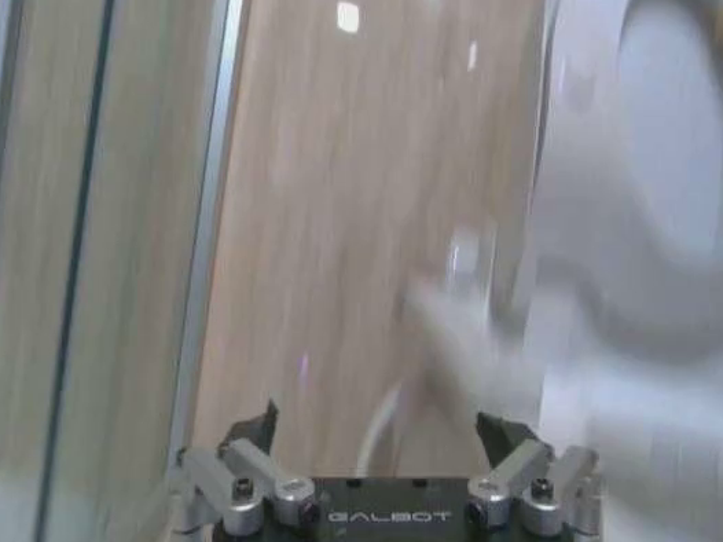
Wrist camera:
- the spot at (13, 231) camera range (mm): 351
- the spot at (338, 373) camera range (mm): 780
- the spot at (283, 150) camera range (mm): 782
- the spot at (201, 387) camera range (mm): 753
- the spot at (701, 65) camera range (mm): 562
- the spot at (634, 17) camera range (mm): 557
